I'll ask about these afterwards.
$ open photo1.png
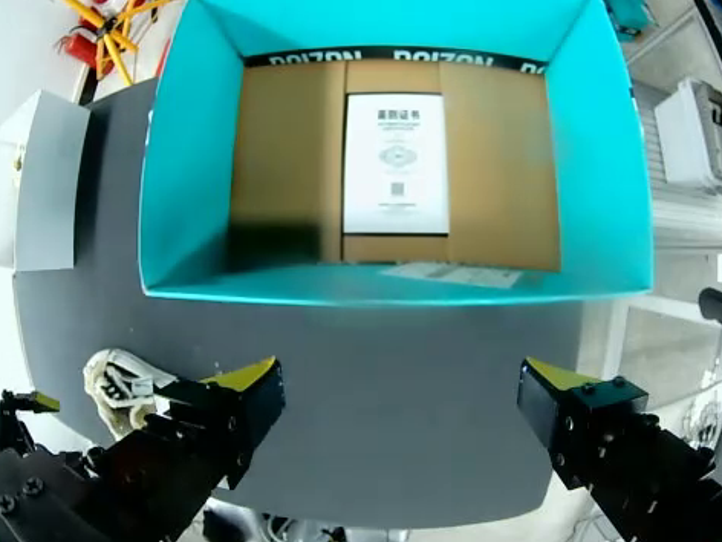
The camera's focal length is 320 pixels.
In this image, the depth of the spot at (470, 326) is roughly 34 centimetres.
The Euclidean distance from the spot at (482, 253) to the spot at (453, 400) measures 18 centimetres.
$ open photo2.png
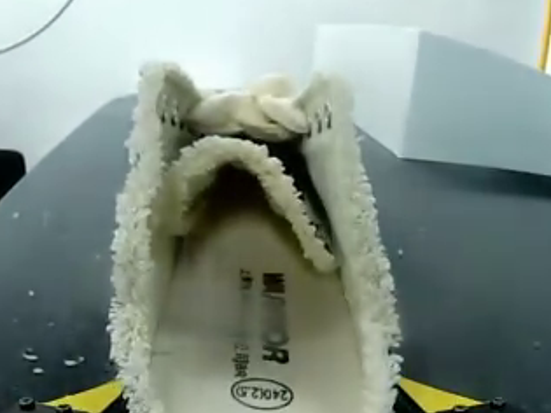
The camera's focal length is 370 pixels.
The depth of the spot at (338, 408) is 9 centimetres.
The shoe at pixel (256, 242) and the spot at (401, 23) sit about 157 centimetres from each other.
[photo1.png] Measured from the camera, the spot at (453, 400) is 35 centimetres away.
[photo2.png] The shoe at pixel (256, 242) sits 16 centimetres from the camera.
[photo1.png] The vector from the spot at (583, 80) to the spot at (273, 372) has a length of 35 centimetres.
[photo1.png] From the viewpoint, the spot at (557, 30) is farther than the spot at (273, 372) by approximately 12 centimetres.
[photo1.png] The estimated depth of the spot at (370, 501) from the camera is 38 centimetres.
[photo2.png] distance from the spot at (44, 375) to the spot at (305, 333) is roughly 10 centimetres
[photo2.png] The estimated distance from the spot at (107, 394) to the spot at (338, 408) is 7 centimetres.
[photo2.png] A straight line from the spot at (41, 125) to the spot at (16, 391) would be 161 centimetres long.
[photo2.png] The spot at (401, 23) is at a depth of 139 centimetres.
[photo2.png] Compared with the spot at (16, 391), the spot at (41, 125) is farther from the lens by 125 centimetres.
